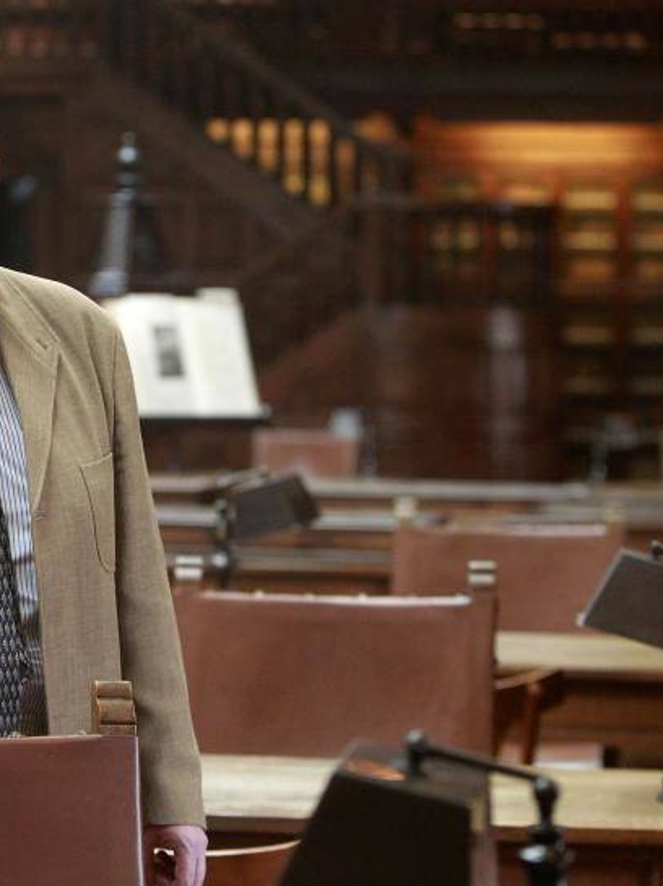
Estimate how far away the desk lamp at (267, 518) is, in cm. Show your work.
Opposite edges: (212, 569), (315, 497)
True size ≈ 29.5 cm
Apparent size = √((315 − 212)² + (569 − 497)²) = 126 px
Focal length ≈ 4300 px
Distance = focal length × true size / apparent size = 4300 × 29.5 / 126 = 1006.7 cm
